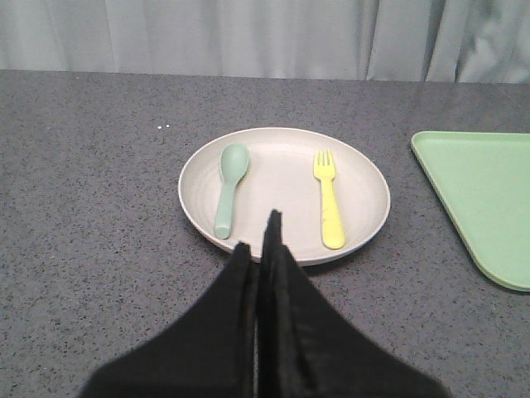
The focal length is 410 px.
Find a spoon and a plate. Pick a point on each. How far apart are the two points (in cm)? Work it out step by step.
Spoon: pixel (234, 157), depth ~ 49.2 cm
Plate: pixel (278, 182), depth ~ 48.7 cm
Difference in the image plane ~ 6.1 cm
Depth difference = 49.2 - 48.7 = 0.5 cm
Distance = sqrt(difference in the image plane**2 + depth difference**2) = sqrt(6.1**2 + 0.5**2) = 6.1 cm
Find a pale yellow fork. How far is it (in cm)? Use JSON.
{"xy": [325, 172], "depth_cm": 49.2}
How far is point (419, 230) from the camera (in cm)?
43.7
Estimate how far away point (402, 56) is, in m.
0.72
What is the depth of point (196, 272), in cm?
37.9
